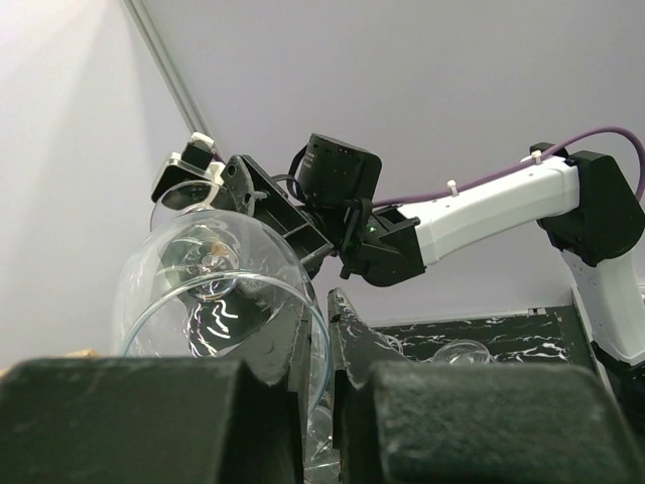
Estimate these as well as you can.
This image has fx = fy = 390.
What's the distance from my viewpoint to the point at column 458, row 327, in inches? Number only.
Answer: 35.6
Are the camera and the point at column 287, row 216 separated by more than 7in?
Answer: Yes
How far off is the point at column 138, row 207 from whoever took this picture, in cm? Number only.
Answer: 78.0
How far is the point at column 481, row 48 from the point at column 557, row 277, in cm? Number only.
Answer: 52.3
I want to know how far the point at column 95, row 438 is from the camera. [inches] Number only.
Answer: 1.2
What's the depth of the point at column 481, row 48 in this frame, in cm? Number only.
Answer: 69.1
